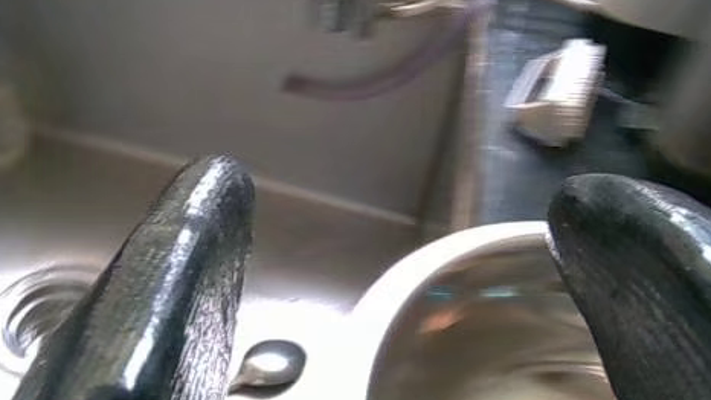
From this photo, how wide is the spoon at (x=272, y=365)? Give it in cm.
5.1
